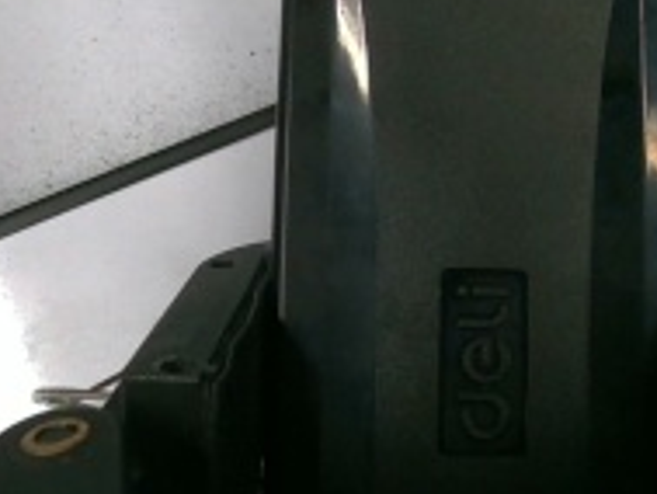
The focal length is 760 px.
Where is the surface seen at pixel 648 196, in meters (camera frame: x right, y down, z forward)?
(0.034, -0.005, 0.077)

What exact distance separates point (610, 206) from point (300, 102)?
34 millimetres

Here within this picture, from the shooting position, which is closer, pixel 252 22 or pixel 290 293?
pixel 290 293

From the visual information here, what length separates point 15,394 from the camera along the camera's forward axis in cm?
11.5

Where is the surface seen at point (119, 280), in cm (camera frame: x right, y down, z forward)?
(-3.1, 0.5, 11.6)

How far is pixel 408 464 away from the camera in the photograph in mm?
75

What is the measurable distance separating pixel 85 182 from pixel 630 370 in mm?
84

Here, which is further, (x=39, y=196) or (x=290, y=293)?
(x=39, y=196)

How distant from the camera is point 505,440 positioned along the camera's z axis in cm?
7.5

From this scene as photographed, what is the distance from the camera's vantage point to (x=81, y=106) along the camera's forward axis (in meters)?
0.123

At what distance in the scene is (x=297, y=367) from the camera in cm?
7.8

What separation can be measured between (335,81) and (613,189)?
31 mm

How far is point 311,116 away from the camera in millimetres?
80

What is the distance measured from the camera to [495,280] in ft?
0.251

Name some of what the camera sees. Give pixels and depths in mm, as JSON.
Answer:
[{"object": "eraser", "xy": [484, 245], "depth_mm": 77}]

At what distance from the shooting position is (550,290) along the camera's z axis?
0.076 m

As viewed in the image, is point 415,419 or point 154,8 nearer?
point 415,419

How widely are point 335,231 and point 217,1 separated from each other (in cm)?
6.3
